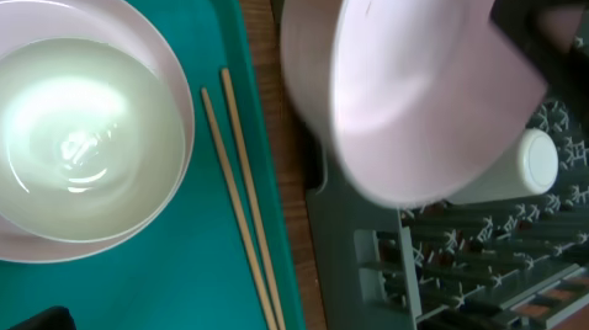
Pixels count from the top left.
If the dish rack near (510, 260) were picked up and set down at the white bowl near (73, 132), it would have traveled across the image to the left.
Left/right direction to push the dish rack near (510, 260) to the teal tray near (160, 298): left.
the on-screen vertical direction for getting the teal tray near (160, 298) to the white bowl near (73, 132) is up
